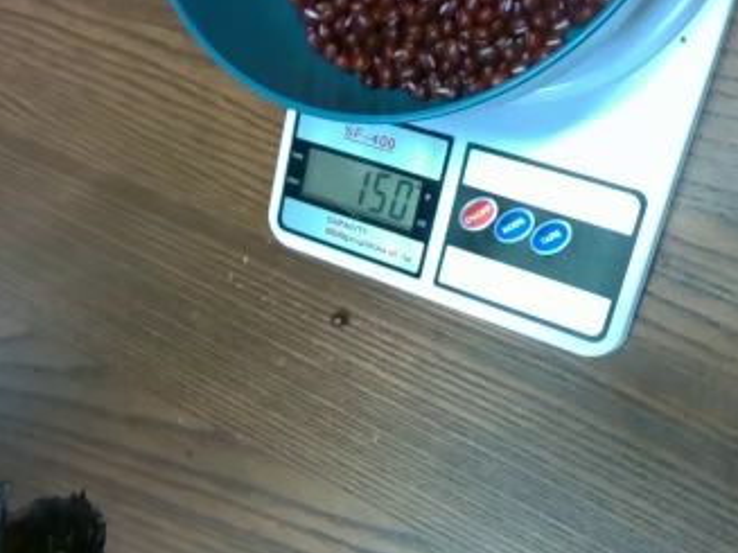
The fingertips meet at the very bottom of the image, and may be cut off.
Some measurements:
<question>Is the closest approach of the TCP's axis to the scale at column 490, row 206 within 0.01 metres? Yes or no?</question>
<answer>No.</answer>
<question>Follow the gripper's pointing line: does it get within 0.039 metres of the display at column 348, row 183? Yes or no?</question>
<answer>No.</answer>
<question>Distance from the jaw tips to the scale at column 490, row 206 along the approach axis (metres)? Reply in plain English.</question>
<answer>0.182 metres.</answer>
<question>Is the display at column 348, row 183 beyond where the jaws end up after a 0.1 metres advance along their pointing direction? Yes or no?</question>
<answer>Yes.</answer>
